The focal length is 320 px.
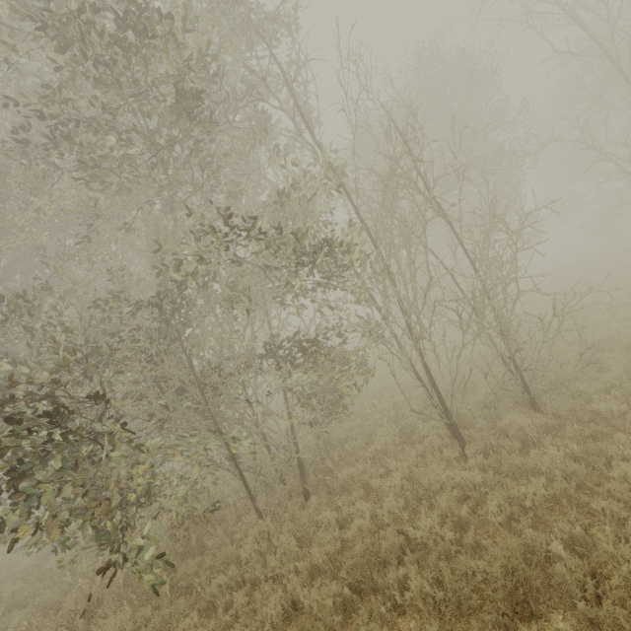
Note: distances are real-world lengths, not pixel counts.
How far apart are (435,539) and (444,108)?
21.0m

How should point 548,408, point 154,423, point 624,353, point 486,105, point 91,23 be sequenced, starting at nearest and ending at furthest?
point 91,23 < point 154,423 < point 548,408 < point 624,353 < point 486,105

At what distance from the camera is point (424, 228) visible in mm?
6785

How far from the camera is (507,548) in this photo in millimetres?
4203

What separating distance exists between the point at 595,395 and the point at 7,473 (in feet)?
34.0

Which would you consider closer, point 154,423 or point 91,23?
point 91,23

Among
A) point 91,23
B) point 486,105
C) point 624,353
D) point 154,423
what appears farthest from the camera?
point 486,105

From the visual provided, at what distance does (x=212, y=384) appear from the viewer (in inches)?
324

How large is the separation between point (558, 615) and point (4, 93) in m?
14.2

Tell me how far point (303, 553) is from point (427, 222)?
6.87 meters

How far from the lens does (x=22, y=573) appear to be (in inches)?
370

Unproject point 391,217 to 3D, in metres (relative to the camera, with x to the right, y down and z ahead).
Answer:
(1.80, -2.31, 7.43)

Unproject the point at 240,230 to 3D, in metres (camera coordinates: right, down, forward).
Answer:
(-1.17, -1.32, 4.89)

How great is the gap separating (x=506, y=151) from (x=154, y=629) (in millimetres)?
21778

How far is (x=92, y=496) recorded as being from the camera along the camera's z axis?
455cm

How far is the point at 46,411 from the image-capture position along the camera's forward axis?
419 centimetres

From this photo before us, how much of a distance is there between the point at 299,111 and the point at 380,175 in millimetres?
2293

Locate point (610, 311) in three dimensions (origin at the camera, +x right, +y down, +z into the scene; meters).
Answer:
(11.30, -0.17, 12.07)

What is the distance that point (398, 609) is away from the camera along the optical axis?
14.3 feet

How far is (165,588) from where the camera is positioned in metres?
6.06

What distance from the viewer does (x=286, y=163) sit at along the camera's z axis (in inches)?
276

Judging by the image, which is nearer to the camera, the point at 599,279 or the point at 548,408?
the point at 548,408

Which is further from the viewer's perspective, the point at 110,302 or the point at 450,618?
the point at 110,302
